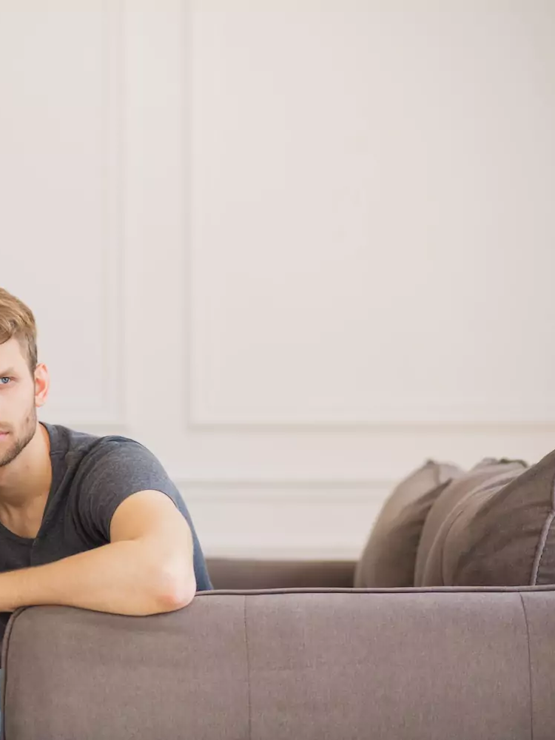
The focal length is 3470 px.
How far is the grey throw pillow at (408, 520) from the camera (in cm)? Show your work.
Edge pixels: (434, 460), (377, 587)
Actual size ≈ 22.5 cm
Size in the image = √((434 − 377)² + (587 − 460)²) = 139 px
Depth = focal length × actual size / size in the image = 3470 × 22.5 / 139 = 561.7 cm
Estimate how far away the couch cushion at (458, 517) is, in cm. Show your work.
Edge pixels: (506, 459), (414, 585)
Actual size ≈ 24.8 cm
Size in the image = √((506 − 414)² + (585 − 459)²) = 156 px
Depth = focal length × actual size / size in the image = 3470 × 24.8 / 156 = 551.6 cm
